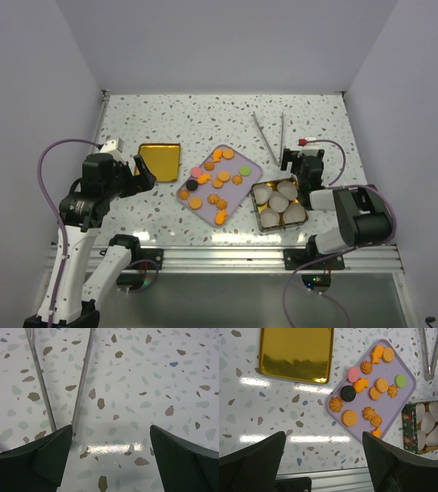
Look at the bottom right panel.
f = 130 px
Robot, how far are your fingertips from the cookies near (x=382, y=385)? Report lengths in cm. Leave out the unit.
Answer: 33.4
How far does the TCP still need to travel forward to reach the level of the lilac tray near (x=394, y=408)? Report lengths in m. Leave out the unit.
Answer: 0.226
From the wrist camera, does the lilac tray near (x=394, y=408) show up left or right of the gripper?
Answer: right
